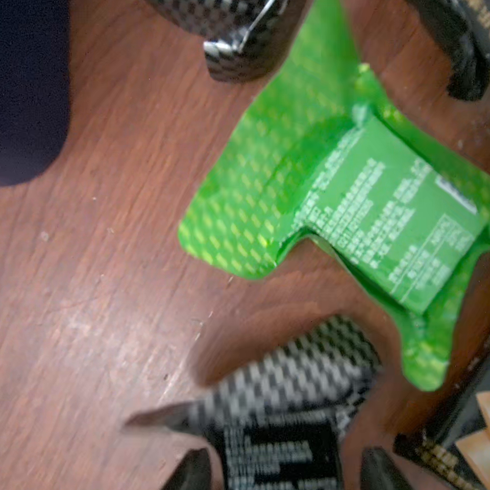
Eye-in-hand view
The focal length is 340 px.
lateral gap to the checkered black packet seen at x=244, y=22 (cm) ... left 1.3
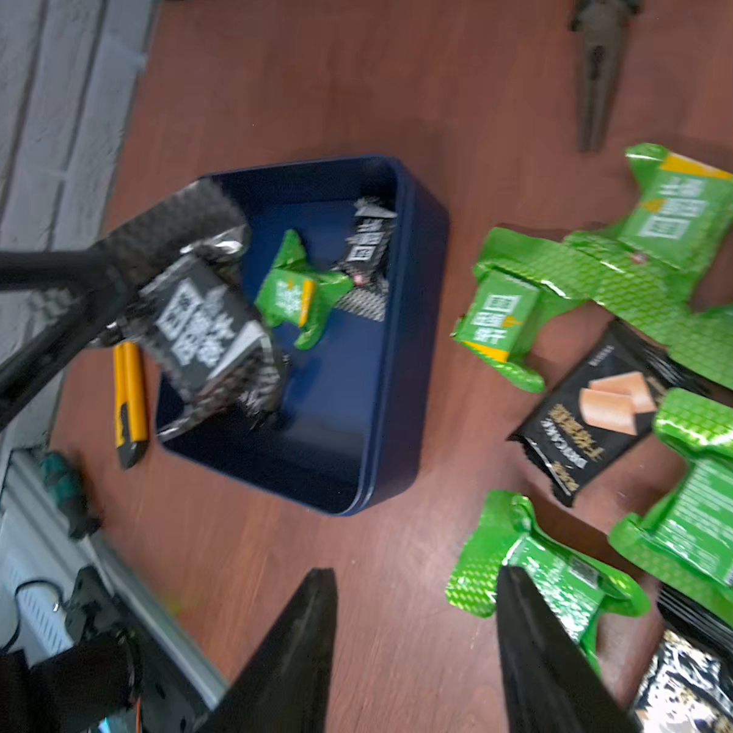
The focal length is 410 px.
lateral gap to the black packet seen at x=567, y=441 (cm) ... right 6.9
